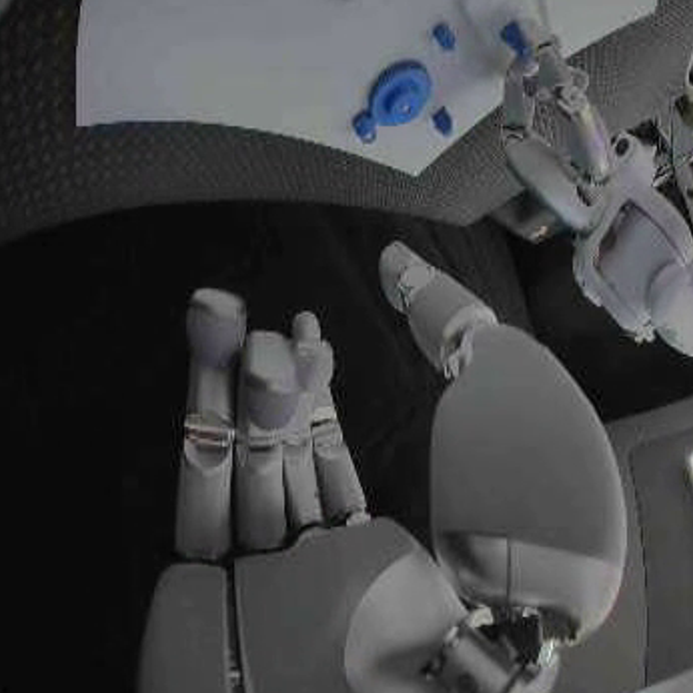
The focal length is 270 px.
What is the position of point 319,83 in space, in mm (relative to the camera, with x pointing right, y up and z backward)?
(-25, 169, -179)

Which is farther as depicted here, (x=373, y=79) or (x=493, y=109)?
(x=493, y=109)

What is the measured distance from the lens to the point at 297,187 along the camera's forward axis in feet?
0.997

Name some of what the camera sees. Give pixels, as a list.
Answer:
- board (239, 27)

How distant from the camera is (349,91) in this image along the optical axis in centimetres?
19.8

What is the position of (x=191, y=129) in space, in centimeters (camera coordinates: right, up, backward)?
(-12.1, 13.3, -16.5)

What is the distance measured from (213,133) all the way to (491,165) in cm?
47.2

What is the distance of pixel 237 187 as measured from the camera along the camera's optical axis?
25.1 cm

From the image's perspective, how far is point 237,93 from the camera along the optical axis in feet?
0.517

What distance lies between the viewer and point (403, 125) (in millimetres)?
264

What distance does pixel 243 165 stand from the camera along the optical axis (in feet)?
0.752

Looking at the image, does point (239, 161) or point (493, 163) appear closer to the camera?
point (239, 161)

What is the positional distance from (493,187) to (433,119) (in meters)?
0.378

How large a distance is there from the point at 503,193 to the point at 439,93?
1.611 feet

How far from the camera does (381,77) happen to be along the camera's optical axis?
0.623 ft

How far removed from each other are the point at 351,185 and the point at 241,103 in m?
0.203

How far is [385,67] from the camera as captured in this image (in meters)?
0.183
